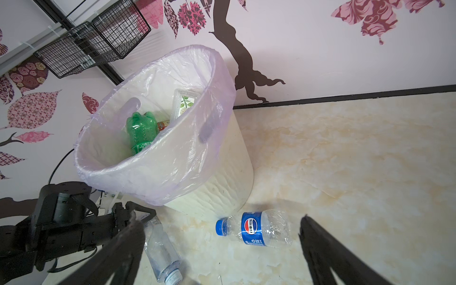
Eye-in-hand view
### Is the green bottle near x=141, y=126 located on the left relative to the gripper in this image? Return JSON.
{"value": true}

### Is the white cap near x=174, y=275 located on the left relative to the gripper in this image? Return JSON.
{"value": true}

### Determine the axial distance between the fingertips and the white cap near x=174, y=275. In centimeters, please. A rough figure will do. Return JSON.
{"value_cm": 11}

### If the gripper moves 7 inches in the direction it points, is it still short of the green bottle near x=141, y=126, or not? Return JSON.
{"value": true}

